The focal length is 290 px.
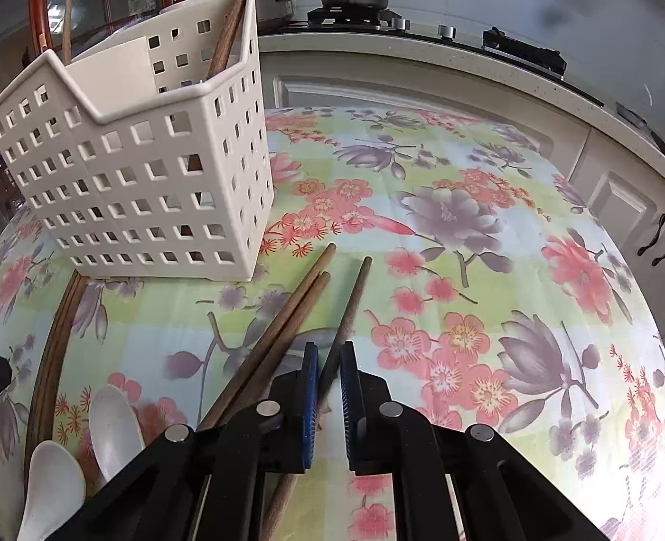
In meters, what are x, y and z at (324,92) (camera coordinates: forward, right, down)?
(0.560, -0.016, -0.393)

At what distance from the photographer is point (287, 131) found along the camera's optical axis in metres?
0.29

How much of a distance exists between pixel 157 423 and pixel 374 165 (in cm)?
24.6

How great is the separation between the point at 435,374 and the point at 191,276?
0.14 metres

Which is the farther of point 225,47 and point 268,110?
point 268,110

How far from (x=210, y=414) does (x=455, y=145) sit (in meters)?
0.33

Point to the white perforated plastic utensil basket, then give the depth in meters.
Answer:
(146, 182), 0.102 meters

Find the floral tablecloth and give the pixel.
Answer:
(469, 300)

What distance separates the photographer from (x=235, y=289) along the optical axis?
157 millimetres

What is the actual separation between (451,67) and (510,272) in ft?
1.39

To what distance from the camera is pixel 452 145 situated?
285 mm

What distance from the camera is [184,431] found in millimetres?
63

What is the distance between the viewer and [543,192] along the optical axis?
237 millimetres

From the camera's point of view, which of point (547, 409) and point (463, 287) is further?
point (463, 287)

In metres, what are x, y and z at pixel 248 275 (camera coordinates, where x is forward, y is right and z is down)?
(0.152, -0.045, 0.002)

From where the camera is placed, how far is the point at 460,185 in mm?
229

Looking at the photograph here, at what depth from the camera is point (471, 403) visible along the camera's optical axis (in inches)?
4.54

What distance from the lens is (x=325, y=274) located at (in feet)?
0.53

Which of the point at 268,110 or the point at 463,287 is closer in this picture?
the point at 463,287
